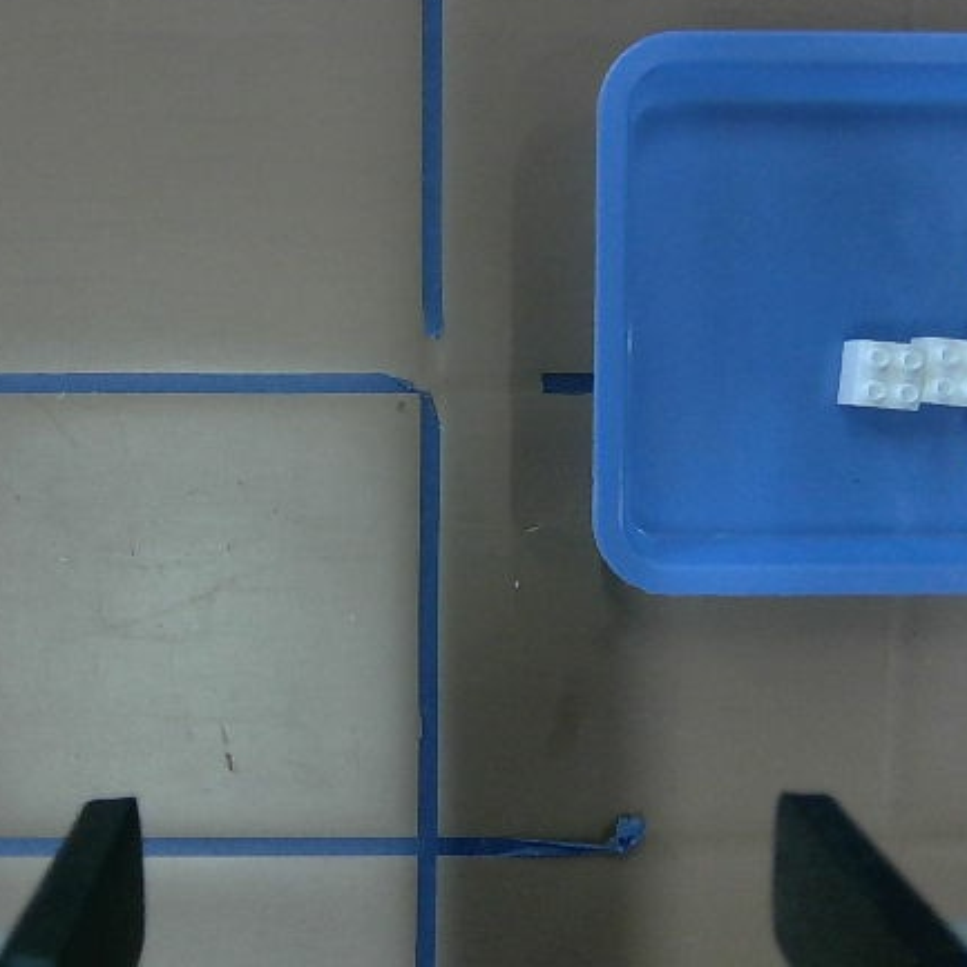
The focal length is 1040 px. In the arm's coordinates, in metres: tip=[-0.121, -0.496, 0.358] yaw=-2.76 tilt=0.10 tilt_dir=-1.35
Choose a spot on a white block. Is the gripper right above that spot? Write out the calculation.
White block: at (881, 374)
Where the gripper would land: (403, 536)
Gap right in the image ≈ 0.231 m
Gap up in the image ≈ 0.076 m
Image right, in the arm's axes = (cos(yaw), sin(yaw)) = (cos(-2.76), sin(-2.76)) = (-0.928, -0.372)
Image up, in the arm's axes = (-sin(yaw), cos(yaw)) = (0.372, -0.928)
Move = gap right × image right + gap up × image up = 0.231 × (-0.928, -0.372) + 0.076 × (0.372, -0.928) = (-0.186, -0.156) m
New position = tip + move = (-0.121, -0.496) + (-0.186, -0.156) = (-0.307, -0.652) m
Distance to move = √((-0.186)² + (-0.156)²) = 0.243 m
Lined up (within 0.02 m)? 0.243 ≥ 0.02, so no
